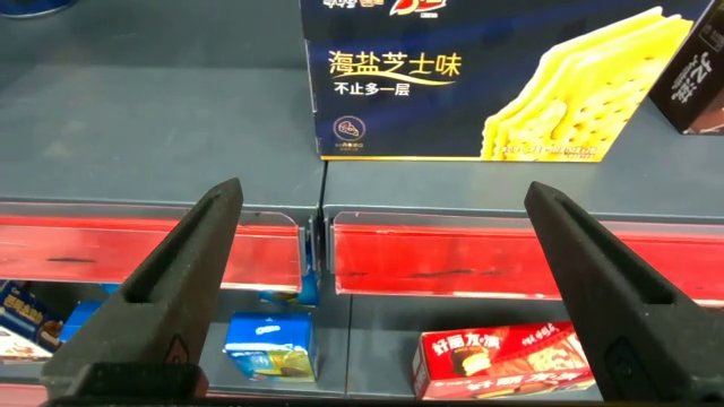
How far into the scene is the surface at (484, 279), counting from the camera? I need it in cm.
~19.9 cm
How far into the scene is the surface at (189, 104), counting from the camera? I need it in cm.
~25.4 cm
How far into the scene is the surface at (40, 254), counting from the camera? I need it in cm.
~20.3 cm
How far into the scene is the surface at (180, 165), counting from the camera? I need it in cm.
~21.7 cm
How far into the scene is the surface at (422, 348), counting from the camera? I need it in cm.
~45.1 cm
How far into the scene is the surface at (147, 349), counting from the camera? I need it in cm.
~6.6 cm
